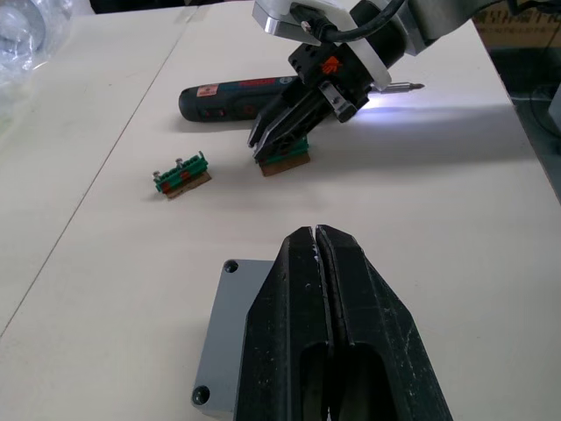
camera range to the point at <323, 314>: 62 millimetres.
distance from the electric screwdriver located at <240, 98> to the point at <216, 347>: 246 millimetres.
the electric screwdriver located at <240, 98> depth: 337 millimetres.
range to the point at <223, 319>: 171 millimetres.
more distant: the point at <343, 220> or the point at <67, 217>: The point at <67, 217>.
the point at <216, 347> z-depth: 163 millimetres.
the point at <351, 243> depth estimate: 80 millimetres.
